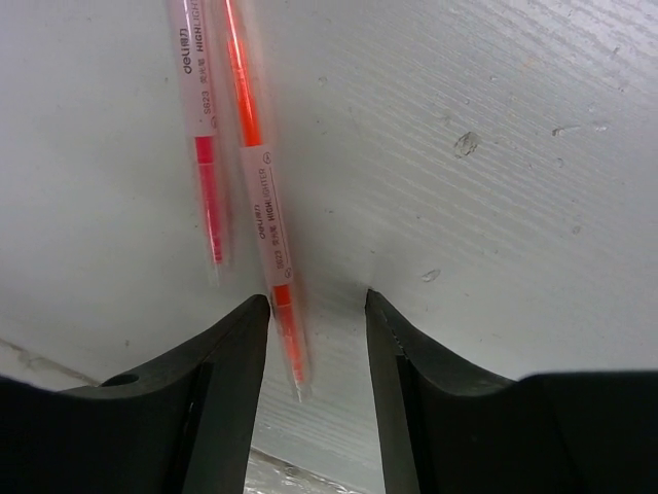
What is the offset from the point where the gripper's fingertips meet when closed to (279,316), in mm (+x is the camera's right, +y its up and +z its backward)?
(-14, -6, -3)

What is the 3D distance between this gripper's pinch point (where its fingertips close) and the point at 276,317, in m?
0.017

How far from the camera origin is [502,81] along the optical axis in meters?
0.117

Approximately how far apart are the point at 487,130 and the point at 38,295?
18.1 cm

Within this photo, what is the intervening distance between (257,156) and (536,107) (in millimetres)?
86

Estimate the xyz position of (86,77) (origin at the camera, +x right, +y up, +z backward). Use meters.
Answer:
(-0.078, 0.055, -0.129)

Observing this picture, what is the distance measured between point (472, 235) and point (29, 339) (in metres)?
0.187

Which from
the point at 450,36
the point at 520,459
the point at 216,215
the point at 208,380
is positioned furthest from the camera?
the point at 216,215

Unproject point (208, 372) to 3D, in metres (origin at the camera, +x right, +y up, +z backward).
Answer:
(-0.024, -0.024, -0.079)

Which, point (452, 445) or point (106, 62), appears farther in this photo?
point (106, 62)

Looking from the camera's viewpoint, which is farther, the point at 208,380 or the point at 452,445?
the point at 208,380

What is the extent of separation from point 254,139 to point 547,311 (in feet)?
0.384

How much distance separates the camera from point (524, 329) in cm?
14.7

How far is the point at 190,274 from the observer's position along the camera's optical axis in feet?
0.501

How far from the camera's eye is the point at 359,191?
134 mm

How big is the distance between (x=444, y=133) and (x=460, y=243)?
0.037 m

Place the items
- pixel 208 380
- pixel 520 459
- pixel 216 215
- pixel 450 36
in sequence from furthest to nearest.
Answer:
pixel 216 215 → pixel 450 36 → pixel 208 380 → pixel 520 459

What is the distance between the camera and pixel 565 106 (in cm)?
11.7

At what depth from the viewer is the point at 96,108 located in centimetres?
13.3

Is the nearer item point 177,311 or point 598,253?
point 598,253

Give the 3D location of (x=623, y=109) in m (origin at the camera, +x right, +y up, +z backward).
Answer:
(0.085, 0.041, -0.116)

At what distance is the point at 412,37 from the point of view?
0.378 ft

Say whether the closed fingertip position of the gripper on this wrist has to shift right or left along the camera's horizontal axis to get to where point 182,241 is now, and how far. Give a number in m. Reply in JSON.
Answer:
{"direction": "left", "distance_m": 0.049}

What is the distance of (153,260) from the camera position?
0.500 ft

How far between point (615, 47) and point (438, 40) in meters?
0.048

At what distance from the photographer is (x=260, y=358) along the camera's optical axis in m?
0.131

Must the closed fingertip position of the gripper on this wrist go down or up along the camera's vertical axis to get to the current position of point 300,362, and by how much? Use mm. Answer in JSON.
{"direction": "down", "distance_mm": 26}
